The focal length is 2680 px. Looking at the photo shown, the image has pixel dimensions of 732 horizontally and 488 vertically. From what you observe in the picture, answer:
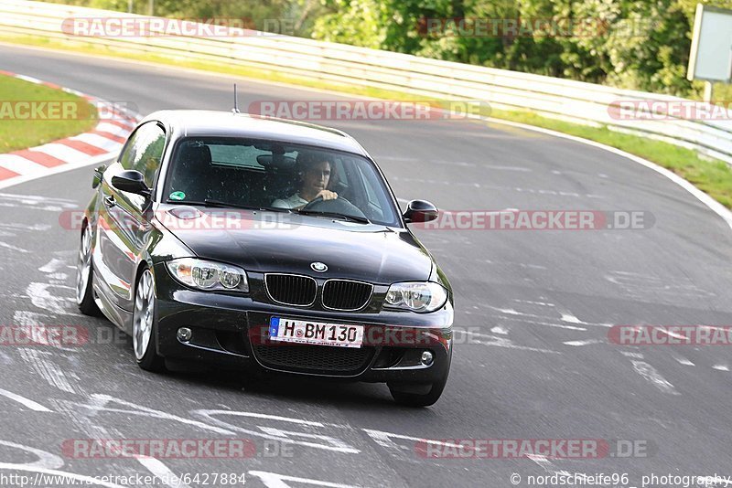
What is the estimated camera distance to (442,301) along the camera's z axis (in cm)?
1572

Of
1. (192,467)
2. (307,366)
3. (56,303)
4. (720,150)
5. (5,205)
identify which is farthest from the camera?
(720,150)

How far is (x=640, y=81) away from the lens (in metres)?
77.4

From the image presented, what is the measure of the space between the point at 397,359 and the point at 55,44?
61.6 metres

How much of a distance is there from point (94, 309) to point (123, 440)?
6181 millimetres

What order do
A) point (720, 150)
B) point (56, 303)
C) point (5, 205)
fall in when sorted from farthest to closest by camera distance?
point (720, 150), point (5, 205), point (56, 303)

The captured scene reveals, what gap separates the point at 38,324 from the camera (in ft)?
57.7

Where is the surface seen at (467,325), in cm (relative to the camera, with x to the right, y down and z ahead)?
(79, 64, 2078)

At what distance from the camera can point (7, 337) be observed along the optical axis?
54.5 ft

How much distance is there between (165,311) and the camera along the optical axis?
585 inches

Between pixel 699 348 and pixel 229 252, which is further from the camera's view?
pixel 699 348

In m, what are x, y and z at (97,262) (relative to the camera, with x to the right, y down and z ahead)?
(-1.83, 0.13, 18.20)

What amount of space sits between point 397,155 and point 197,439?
1178 inches

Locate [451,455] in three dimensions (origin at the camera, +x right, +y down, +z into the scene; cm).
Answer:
(43, 108, 1359)

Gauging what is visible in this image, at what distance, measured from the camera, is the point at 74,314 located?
61.2 ft

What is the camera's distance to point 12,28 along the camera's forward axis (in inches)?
3108

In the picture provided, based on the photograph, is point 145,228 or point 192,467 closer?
point 192,467

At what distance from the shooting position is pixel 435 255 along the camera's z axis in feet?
88.5

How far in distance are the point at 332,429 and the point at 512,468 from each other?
104 cm

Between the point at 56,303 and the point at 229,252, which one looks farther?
the point at 56,303

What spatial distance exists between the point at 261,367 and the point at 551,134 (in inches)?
1564

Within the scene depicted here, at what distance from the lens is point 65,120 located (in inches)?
1743

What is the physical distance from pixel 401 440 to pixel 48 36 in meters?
64.7
